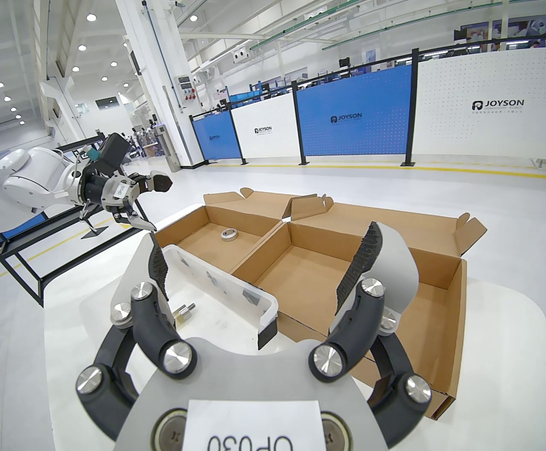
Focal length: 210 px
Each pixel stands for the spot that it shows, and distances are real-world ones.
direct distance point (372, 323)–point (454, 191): 2.35 m
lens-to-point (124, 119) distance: 5.04 m
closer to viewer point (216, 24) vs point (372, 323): point (372, 323)
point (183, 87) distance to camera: 3.81 m
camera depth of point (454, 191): 1.72 m
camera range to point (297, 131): 3.07 m
